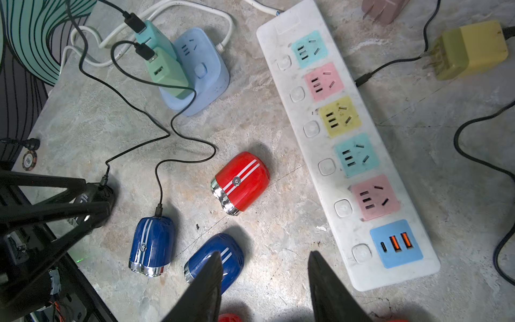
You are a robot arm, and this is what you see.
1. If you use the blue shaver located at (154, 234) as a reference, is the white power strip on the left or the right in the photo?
right
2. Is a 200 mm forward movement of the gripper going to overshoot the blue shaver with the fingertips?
yes
